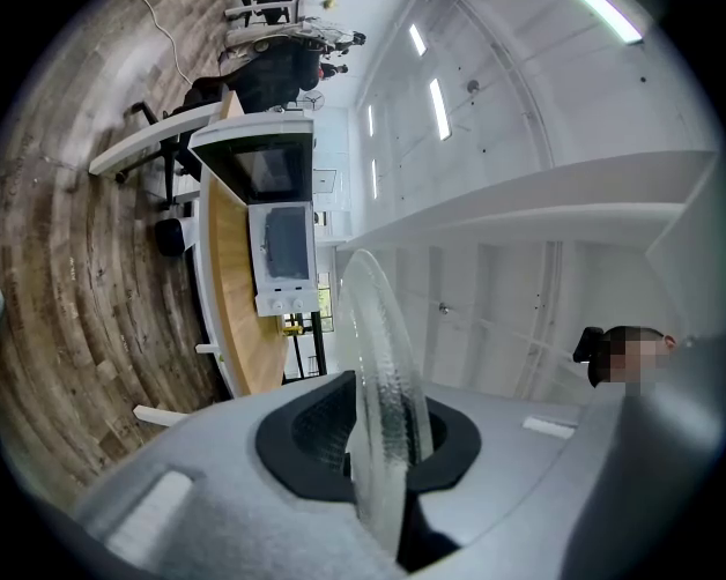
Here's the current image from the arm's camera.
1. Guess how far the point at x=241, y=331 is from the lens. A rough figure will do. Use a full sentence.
The point at x=241, y=331 lies at roughly 46cm from the camera.
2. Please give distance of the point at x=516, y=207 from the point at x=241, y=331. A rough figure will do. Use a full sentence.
A string stretched from the point at x=516, y=207 to the point at x=241, y=331 would measure 144cm.
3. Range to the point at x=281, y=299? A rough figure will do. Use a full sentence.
The camera sees the point at x=281, y=299 at a depth of 61cm.
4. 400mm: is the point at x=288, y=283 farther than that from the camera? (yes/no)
Yes
